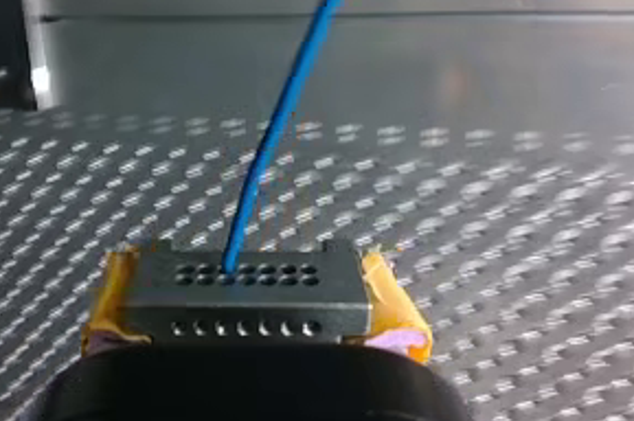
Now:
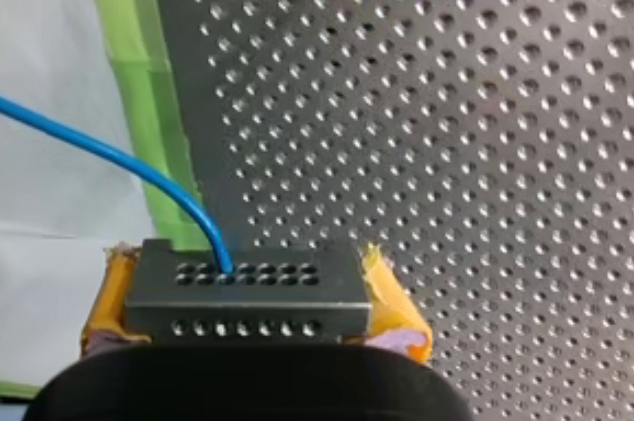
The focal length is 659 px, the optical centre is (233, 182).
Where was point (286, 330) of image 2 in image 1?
moved
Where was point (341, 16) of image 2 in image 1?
out of view
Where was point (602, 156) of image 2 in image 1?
out of view
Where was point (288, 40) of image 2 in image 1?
out of view
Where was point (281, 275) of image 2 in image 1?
on the gripper
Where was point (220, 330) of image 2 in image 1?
moved
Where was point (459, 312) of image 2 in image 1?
out of view
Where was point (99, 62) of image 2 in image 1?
out of view
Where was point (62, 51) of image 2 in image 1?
out of view
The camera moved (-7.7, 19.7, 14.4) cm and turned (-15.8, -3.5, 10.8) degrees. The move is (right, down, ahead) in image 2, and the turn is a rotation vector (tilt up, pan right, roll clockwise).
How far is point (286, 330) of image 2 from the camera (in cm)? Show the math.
Match in image 1: it moved, so can't triangulate
Depth: about 11.3 cm
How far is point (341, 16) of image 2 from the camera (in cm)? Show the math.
Match in image 1: out of view, so can't triangulate
Depth: about 35.7 cm
